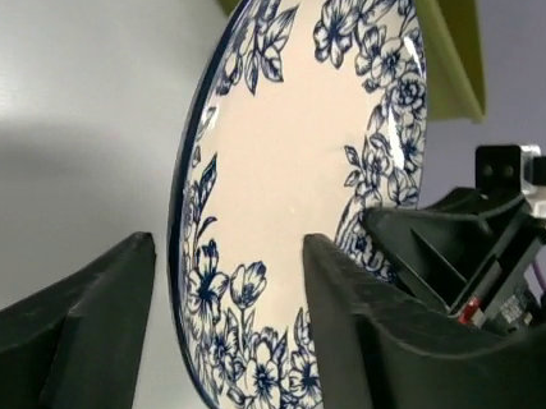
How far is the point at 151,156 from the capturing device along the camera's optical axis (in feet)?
1.074

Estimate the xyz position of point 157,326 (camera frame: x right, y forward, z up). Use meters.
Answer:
(-0.073, 0.316, -0.077)

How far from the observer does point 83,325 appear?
0.284ft

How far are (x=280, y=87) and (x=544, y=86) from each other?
645mm

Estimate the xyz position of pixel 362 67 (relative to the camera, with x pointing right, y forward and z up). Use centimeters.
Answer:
(4.5, 25.5, 7.0)

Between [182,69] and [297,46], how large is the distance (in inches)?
7.26

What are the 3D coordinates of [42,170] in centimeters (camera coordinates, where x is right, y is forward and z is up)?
(-11.9, 25.2, 1.8)

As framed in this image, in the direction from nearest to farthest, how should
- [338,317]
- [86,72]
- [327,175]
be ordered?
[338,317] → [327,175] → [86,72]

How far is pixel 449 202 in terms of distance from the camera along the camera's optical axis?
0.365m

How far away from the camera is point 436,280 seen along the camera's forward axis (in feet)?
1.059

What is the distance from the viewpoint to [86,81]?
28.5 centimetres

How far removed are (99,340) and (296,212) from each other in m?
0.148

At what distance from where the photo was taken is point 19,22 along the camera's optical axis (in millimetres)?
248

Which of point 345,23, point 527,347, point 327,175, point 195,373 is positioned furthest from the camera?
point 327,175

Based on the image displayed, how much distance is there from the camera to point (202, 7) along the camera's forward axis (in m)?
0.400

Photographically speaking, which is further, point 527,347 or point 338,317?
point 338,317

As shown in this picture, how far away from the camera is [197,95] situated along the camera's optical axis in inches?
5.61

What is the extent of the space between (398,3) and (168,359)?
0.817ft

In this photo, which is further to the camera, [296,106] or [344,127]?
[344,127]

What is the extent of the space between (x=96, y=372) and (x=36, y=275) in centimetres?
17.2

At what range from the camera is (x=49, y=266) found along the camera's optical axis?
251mm

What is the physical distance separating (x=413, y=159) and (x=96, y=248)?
19.8 cm

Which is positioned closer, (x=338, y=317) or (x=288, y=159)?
(x=338, y=317)
